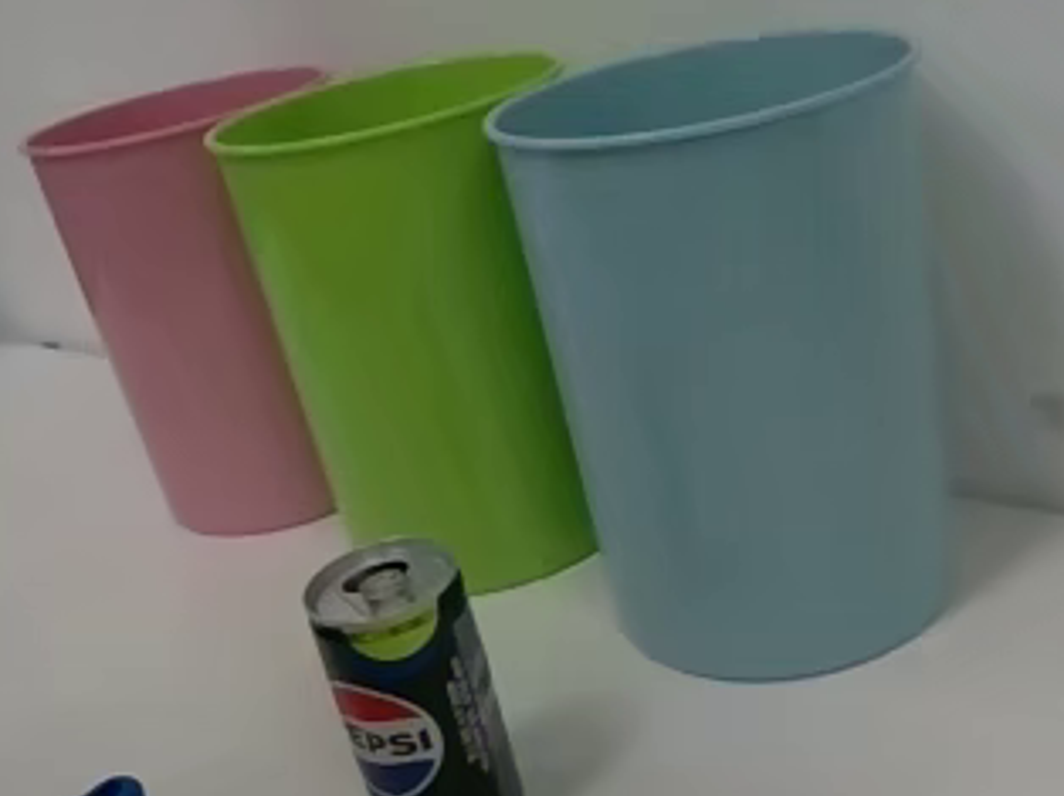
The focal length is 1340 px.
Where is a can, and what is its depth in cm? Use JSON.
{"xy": [415, 702], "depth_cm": 43.4}
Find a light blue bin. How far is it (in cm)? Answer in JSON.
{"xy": [733, 343], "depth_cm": 47.0}
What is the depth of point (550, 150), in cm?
45.5
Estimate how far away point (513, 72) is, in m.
0.652
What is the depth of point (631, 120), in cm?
57.2
